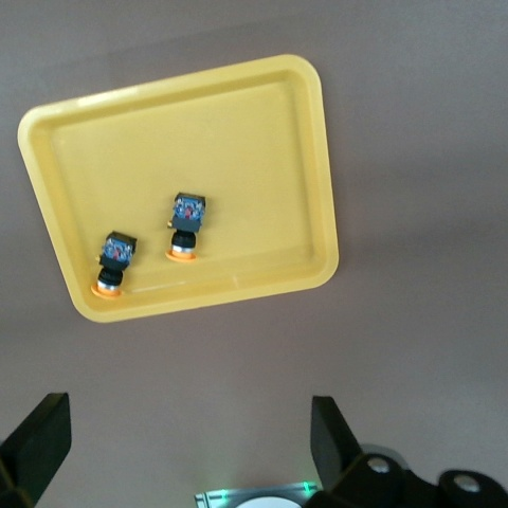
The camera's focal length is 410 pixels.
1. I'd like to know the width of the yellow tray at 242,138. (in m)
0.337 meters.
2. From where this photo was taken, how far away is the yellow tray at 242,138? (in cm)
47.2 centimeters.
